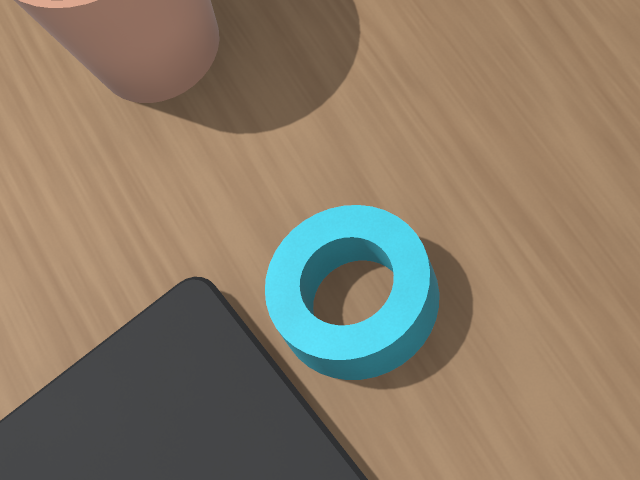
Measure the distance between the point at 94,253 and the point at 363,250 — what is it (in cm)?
10.4

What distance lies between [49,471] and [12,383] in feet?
0.149

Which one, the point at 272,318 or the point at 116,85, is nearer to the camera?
the point at 272,318

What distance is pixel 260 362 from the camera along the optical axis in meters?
0.493

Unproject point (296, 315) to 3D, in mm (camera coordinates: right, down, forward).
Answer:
(-8, 25, 490)

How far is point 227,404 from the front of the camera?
0.490m

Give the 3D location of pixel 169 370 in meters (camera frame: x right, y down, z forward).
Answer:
(-0.051, 0.044, 0.500)

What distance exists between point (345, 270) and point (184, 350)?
0.062 meters

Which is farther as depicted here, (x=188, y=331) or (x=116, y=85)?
(x=116, y=85)

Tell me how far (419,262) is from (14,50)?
0.204 m

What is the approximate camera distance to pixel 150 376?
0.501 metres

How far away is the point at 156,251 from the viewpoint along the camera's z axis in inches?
21.08

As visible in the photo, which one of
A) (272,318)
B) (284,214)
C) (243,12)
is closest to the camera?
(272,318)

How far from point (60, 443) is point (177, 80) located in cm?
14.4

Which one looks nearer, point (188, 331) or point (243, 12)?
point (188, 331)

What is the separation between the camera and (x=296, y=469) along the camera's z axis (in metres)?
0.474

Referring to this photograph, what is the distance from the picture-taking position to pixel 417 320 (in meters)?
0.481

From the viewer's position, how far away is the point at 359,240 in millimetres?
499

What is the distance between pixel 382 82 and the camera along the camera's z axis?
0.544 meters

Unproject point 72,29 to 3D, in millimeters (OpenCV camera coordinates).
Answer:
(-85, -72, 505)

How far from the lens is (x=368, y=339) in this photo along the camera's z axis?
18.89 inches

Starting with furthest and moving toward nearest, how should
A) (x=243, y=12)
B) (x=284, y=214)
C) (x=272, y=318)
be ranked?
(x=243, y=12), (x=284, y=214), (x=272, y=318)

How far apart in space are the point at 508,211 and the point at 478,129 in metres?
0.035
